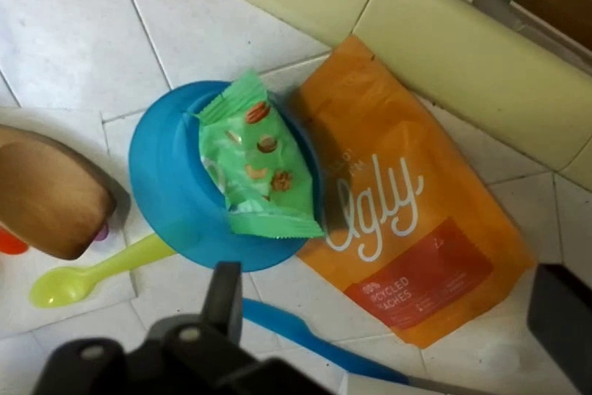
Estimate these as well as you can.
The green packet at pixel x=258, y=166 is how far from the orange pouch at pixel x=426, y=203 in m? 0.107
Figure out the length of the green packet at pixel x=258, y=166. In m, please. 0.094
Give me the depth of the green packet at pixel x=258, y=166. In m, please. 0.297
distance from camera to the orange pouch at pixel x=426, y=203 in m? 0.328
